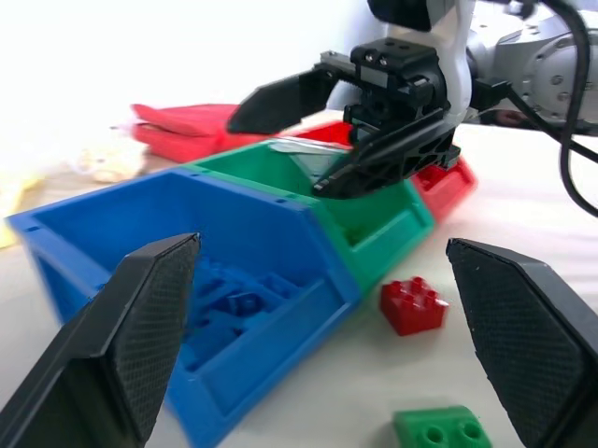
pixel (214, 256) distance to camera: 28.5 cm
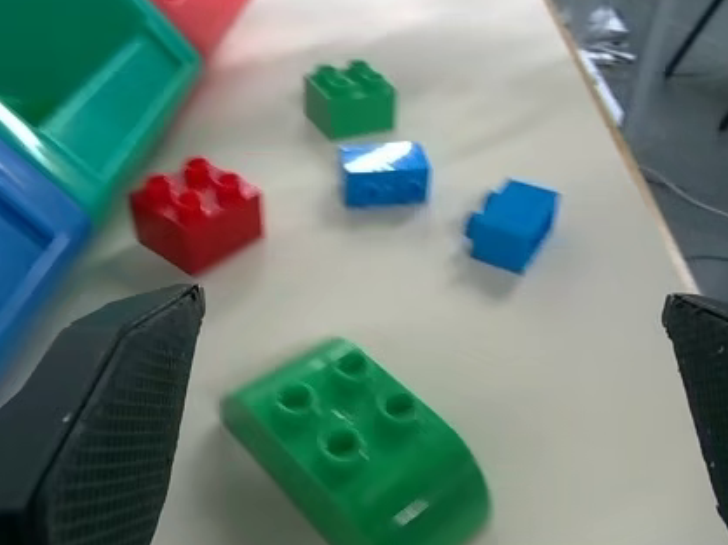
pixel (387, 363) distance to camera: 18.6 cm
